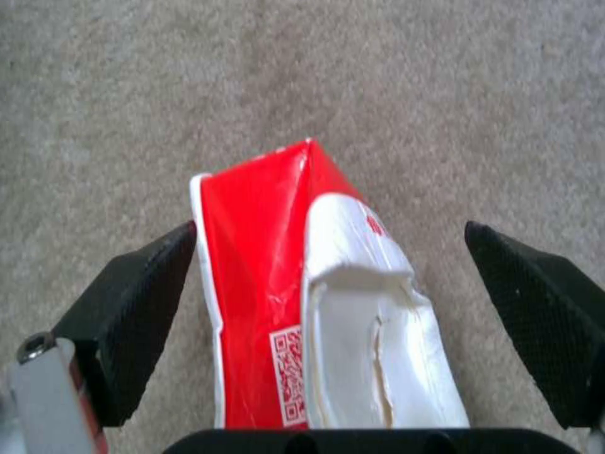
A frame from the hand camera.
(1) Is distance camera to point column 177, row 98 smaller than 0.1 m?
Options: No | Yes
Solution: No
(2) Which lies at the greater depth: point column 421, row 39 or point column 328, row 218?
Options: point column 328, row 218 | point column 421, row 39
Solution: point column 421, row 39
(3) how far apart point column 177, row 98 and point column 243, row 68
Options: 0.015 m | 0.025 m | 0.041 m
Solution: 0.041 m
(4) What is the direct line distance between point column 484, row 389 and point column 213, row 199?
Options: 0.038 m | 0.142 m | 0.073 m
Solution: 0.142 m
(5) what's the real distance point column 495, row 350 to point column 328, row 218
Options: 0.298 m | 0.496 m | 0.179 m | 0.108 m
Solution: 0.108 m
